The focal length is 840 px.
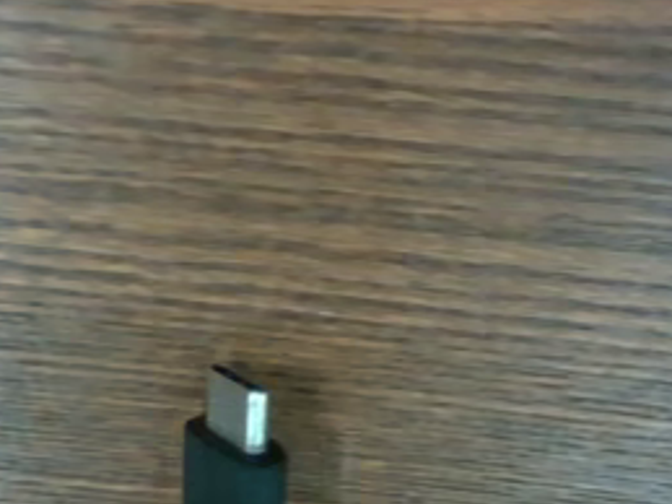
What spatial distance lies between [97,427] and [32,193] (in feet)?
0.09

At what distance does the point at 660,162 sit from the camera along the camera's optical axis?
8.6cm

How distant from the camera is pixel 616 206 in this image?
87 mm

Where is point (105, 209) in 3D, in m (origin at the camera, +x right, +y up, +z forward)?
(-0.023, 0.004, 0.083)

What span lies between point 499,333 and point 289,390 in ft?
0.07

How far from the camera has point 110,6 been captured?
0.08 meters

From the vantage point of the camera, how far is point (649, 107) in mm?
85

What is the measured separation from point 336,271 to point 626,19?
36 millimetres

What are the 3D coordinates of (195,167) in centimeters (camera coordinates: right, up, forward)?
(-1.4, 0.8, 8.2)

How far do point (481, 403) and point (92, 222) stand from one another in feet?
0.15

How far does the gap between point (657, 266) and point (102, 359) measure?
0.06 meters

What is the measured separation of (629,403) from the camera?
0.303 ft

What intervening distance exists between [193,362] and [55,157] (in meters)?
0.03

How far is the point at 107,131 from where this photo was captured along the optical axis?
0.265 feet

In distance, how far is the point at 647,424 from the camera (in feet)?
0.30

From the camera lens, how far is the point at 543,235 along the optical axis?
3.43 inches

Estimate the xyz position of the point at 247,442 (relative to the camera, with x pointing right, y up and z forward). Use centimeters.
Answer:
(-0.9, -1.9, 8.4)

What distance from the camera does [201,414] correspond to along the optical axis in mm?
88
